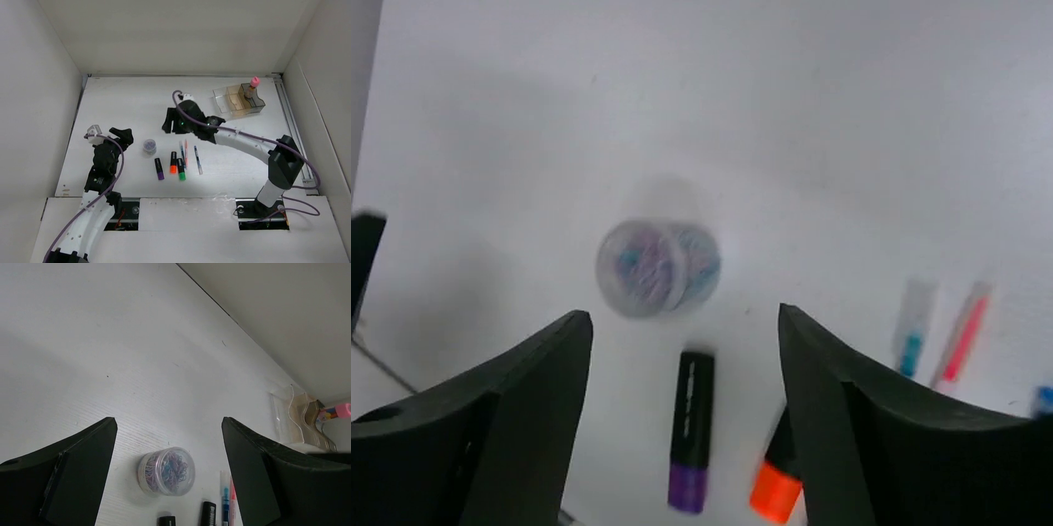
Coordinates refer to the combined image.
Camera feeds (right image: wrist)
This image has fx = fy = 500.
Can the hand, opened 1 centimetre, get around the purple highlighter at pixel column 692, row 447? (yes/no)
no
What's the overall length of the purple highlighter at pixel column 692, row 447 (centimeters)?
10.5 centimetres
